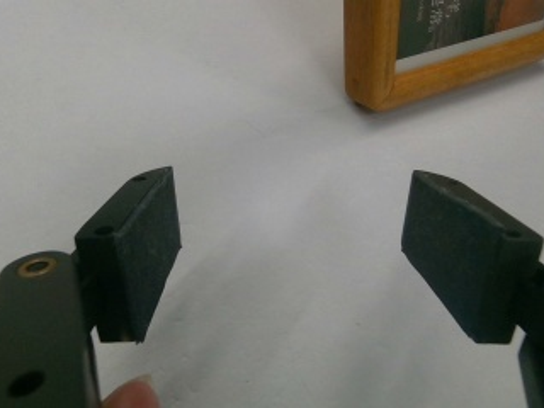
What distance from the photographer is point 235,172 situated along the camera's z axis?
0.15m

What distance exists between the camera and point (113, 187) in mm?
141

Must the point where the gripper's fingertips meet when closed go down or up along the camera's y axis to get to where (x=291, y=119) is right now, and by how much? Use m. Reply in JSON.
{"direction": "up", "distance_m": 0.033}

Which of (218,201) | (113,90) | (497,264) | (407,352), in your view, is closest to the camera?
(497,264)

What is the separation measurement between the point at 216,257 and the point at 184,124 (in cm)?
6.3

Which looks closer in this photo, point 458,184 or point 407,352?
point 458,184

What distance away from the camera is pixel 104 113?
0.16 metres

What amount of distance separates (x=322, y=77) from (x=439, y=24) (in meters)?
0.06

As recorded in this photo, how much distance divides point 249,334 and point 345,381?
0.109 feet

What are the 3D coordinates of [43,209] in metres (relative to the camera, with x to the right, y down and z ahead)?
(-0.084, 0.002, 0.134)

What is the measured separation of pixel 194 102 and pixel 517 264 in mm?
138

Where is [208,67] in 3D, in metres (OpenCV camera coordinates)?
(-0.031, -0.067, 0.179)

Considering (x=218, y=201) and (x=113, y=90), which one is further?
(x=113, y=90)

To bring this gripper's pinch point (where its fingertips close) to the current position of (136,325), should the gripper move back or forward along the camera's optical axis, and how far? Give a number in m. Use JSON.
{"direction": "back", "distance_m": 0.033}

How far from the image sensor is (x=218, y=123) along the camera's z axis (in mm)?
162

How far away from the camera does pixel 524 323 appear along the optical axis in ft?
0.24

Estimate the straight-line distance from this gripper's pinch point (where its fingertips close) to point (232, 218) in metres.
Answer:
0.04

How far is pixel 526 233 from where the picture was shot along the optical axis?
72 mm

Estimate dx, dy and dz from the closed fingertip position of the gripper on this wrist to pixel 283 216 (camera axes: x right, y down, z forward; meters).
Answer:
(0.001, 0.009, 0.033)

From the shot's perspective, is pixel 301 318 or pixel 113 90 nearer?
pixel 301 318

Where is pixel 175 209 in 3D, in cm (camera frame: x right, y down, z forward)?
(-2.7, 0.2, 10.2)

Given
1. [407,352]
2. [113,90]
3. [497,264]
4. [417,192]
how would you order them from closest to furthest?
1. [497,264]
2. [417,192]
3. [407,352]
4. [113,90]

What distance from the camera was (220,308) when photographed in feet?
0.40

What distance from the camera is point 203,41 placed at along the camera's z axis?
18.8 cm

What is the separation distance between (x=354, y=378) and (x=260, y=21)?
0.18m

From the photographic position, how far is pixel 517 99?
0.604 ft

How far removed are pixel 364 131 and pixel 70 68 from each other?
140 millimetres
